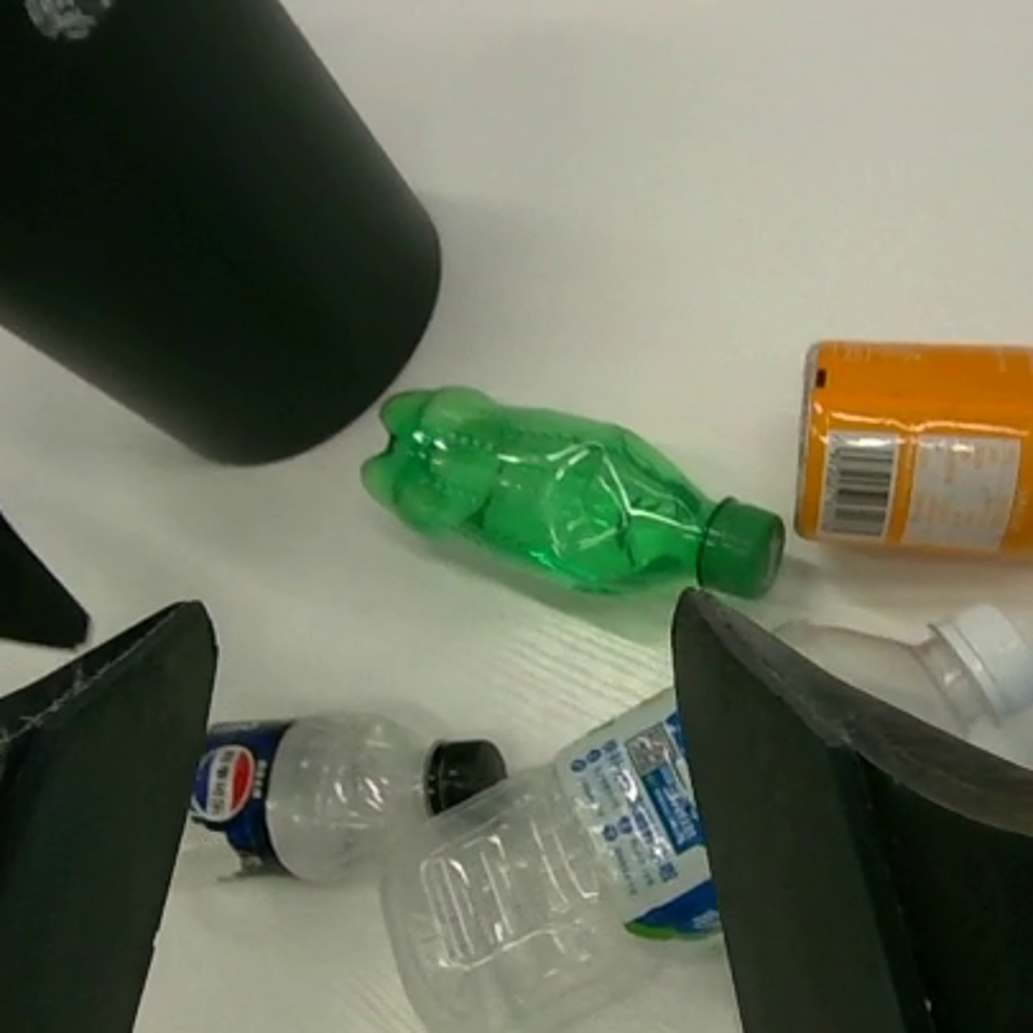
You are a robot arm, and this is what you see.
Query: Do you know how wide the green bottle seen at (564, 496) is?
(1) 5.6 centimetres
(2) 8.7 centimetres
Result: 1
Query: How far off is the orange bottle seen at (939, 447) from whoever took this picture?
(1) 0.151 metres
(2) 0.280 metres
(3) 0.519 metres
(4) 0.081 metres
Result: 2
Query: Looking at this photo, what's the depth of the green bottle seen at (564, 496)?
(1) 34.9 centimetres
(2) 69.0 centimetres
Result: 1
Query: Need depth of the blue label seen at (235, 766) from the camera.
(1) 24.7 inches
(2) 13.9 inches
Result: 2
